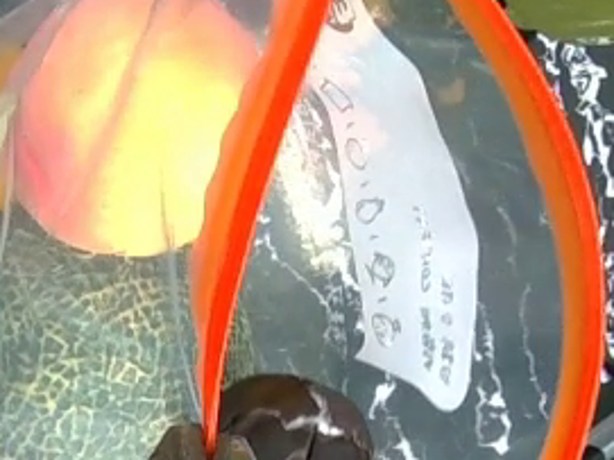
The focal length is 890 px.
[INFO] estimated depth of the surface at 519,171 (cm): 49.5
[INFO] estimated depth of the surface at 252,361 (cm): 42.2
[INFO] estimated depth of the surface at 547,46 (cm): 49.5
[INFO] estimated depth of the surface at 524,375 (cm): 51.8
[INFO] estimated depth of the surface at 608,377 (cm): 55.7
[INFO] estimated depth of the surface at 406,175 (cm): 45.7
